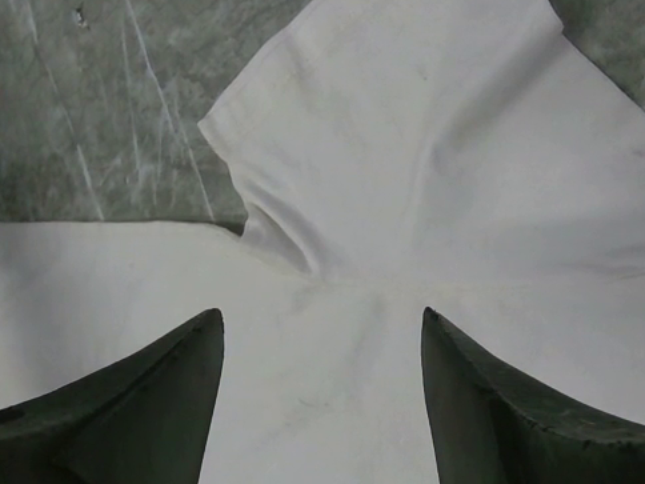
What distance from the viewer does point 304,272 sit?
0.931 feet

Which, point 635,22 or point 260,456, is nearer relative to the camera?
point 635,22

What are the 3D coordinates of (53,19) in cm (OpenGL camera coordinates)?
(-18.5, 15.3, -36.7)

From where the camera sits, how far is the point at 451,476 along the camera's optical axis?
105 mm

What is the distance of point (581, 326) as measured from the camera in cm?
21.4

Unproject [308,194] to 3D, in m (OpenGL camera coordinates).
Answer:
(-0.007, 0.025, -0.274)

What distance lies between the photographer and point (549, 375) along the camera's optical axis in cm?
22.5

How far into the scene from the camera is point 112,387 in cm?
9.0

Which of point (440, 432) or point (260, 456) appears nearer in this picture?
point (440, 432)

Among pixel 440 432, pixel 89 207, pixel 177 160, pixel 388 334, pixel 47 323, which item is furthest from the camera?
pixel 47 323

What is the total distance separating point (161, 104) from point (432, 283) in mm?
199

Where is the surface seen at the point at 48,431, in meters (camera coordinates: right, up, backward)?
(-0.034, -0.024, -0.066)

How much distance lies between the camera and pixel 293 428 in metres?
0.317

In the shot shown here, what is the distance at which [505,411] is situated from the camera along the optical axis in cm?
7.7

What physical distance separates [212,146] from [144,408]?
0.732 ft

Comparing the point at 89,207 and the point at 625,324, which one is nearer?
the point at 625,324

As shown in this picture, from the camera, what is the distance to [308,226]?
0.912 feet

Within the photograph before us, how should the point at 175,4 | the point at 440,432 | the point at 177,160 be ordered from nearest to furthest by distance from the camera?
the point at 440,432
the point at 175,4
the point at 177,160

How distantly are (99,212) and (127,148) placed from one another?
0.199 feet

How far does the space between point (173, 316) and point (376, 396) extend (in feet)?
0.514

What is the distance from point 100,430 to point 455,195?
189 mm

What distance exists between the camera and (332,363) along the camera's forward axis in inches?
11.43

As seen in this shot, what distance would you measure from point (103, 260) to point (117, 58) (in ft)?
0.475
